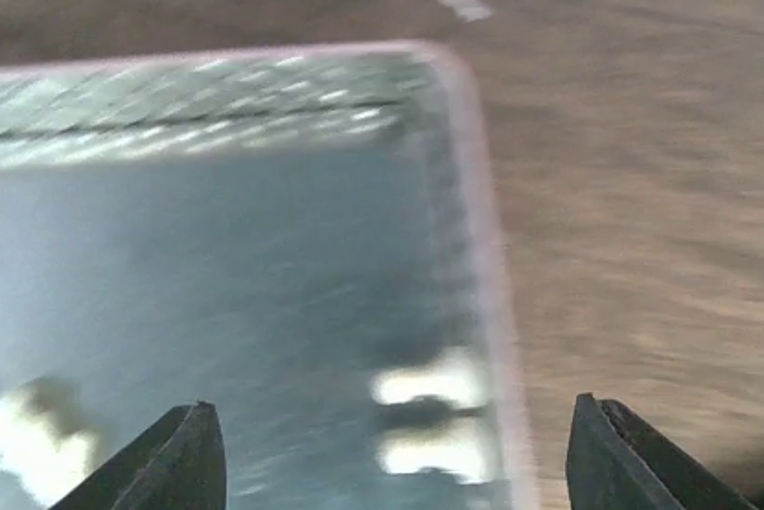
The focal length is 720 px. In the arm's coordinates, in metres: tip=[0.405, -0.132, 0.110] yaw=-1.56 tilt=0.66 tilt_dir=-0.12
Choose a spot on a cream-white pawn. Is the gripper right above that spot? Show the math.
Cream-white pawn: pixel (457, 448)
Spot straight below the gripper: (361, 397)
Gap right in the picture ~ 0.023 m
Gap up in the picture ~ -0.011 m
Picture right, in the arm's axes = (cos(yaw), sin(yaw)) = (cos(-1.56), sin(-1.56)) = (0.011, -1.000)
Picture up, in the arm's axes = (-sin(yaw), cos(yaw)) = (1.000, 0.011)
Move = gap right * picture right + gap up * picture up = 0.023 * (0.011, -1.000) + (-0.011) * (1.000, 0.011) = (-0.011, -0.023) m
New position = tip + move = (0.405, -0.132) + (-0.011, -0.023) = (0.394, -0.155) m
Length of the move = sqrt((-0.011)**2 + (-0.023)**2) = 0.025 m
Lined up (within 0.02 m)? 0.025 >= 0.02, so no
